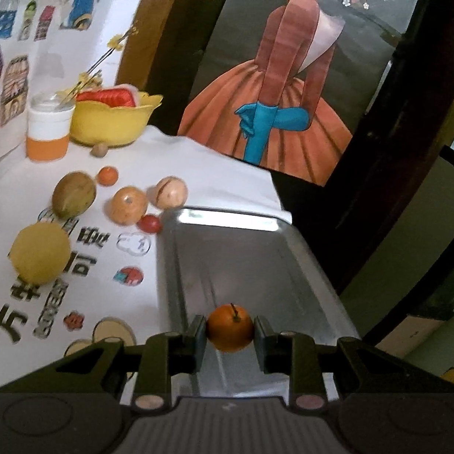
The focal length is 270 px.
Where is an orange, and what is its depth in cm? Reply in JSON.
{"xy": [230, 327], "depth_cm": 13.4}
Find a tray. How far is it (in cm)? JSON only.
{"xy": [227, 236], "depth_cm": 37.4}
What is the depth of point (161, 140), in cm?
57.9
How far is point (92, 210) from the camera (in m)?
0.32
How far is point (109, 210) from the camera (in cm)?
33.5
